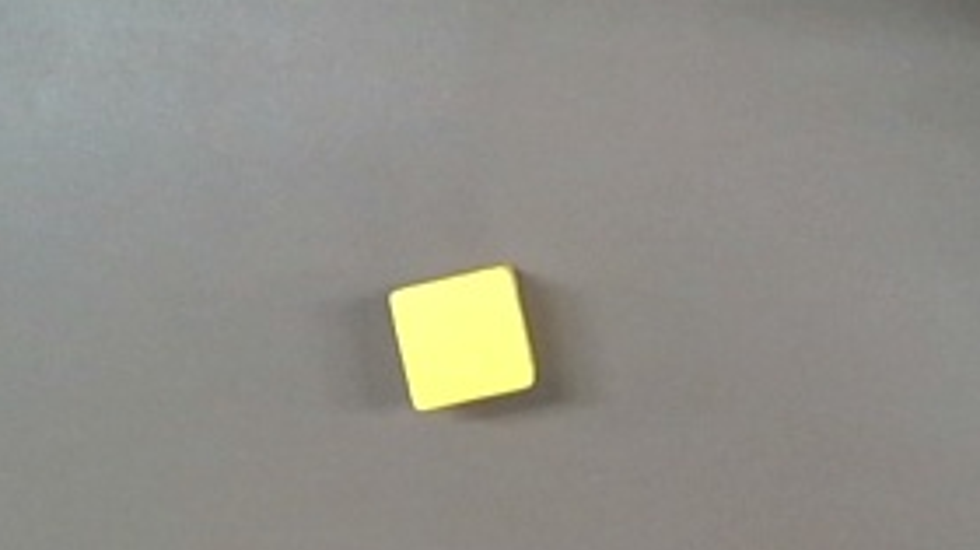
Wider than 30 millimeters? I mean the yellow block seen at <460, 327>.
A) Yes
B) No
A

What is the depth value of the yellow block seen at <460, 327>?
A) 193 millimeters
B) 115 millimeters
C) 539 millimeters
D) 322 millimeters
C

